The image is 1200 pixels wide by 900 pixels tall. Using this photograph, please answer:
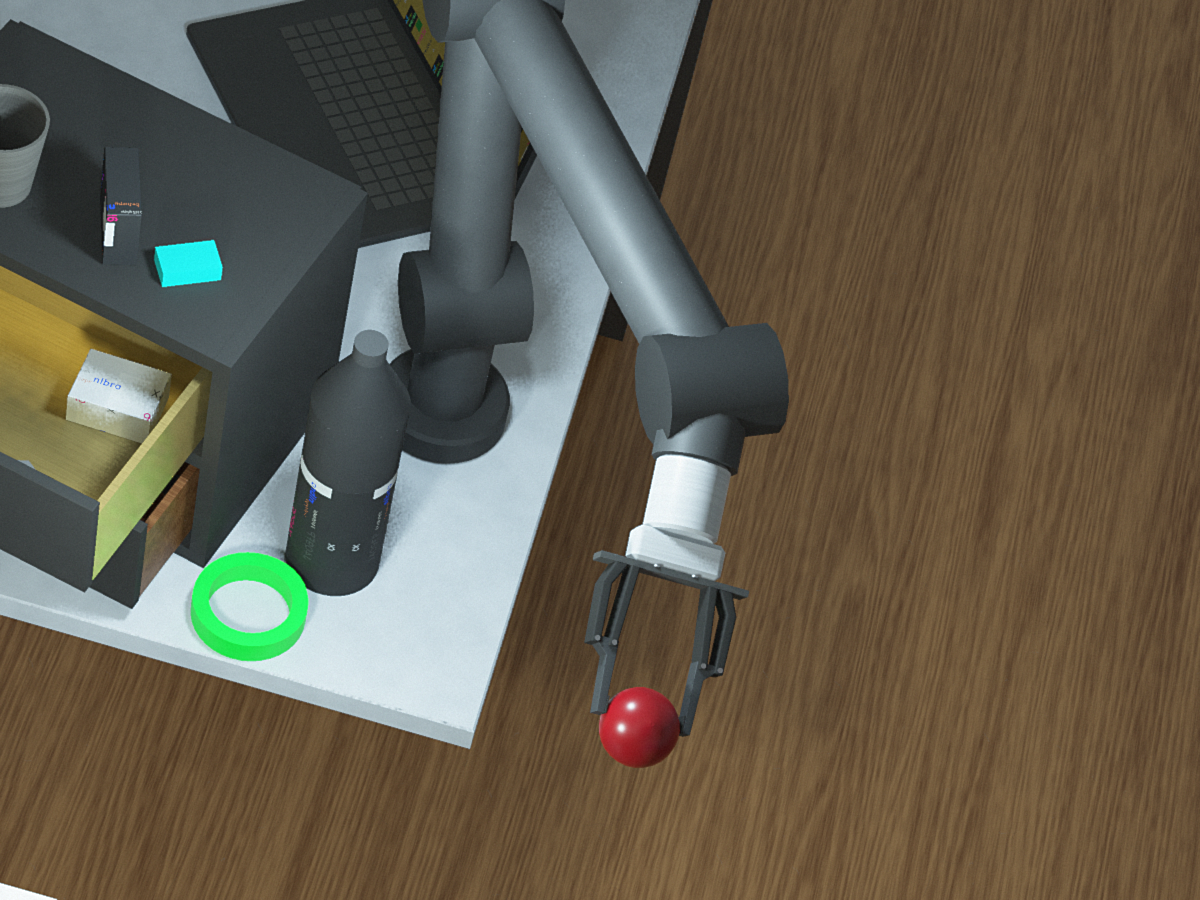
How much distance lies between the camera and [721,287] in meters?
4.690

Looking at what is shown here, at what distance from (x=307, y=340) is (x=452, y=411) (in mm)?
192

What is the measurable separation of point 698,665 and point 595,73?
39.23 inches

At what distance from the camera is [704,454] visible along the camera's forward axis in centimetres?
304.7

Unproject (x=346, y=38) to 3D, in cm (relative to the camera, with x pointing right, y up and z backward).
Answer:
(-26.3, 42.7, -381.0)

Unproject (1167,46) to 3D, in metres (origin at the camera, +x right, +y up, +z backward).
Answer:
(0.789, 0.561, -5.110)

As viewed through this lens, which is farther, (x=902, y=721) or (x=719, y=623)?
(x=902, y=721)

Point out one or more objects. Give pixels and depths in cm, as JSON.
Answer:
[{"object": "block", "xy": [188, 263], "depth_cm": 319.5}]

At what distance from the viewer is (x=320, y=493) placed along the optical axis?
3271 mm

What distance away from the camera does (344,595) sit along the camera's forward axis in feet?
11.090

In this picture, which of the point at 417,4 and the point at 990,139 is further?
the point at 990,139

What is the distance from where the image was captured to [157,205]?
325.3cm

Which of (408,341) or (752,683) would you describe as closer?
(408,341)

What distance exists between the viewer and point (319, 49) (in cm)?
379.3

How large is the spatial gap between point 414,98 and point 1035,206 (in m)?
1.342

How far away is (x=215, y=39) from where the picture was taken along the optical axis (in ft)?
12.398

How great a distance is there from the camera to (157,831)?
404.7 cm

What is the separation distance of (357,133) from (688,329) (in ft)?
2.500
